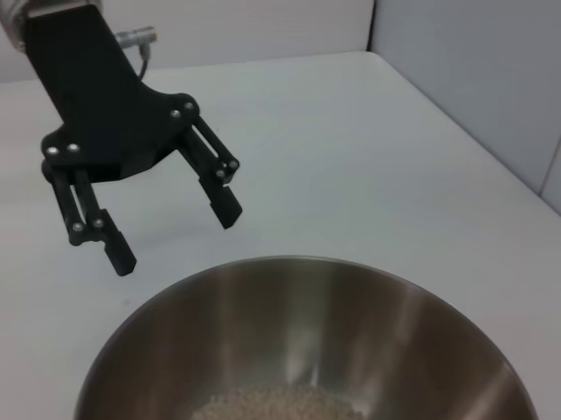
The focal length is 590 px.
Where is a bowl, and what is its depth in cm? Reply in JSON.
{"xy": [347, 329], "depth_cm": 37.6}
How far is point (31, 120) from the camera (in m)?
0.693
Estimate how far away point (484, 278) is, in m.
0.494
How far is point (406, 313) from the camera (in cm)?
35.7
